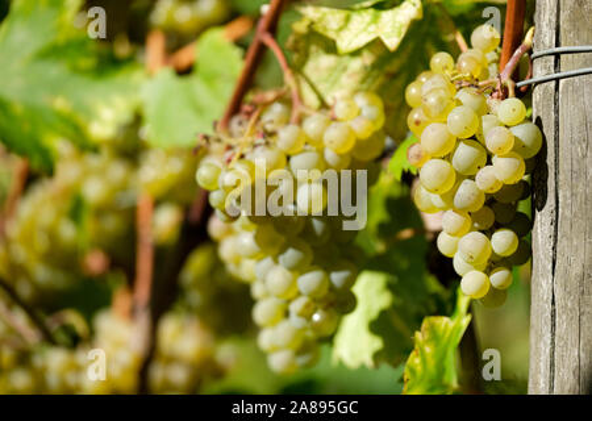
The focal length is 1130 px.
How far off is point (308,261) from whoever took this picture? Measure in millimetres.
594
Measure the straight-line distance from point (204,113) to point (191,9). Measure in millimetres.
118
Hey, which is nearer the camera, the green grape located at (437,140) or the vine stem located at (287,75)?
green grape
